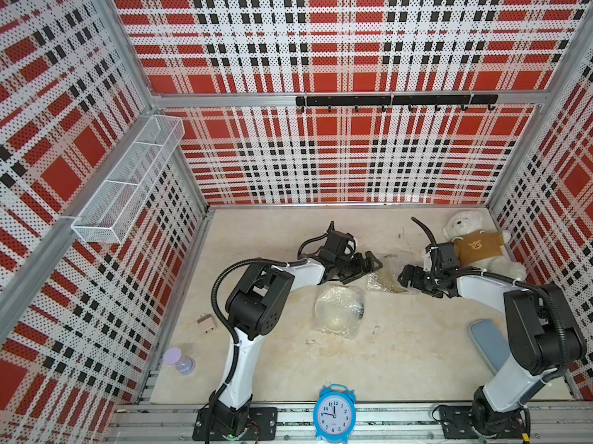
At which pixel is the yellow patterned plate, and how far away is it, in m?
(388, 280), 0.987 m
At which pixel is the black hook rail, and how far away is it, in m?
(464, 100), 0.903 m
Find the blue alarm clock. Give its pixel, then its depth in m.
(334, 410), 0.746 m
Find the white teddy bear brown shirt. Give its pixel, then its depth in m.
(476, 247), 0.996 m
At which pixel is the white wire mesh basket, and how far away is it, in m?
(105, 218), 0.693 m
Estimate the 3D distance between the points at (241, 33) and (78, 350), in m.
0.853
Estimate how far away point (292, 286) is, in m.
0.591
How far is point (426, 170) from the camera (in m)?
1.165
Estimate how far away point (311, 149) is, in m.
1.090
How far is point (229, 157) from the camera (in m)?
1.098
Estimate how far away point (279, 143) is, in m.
1.058
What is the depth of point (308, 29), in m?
0.784
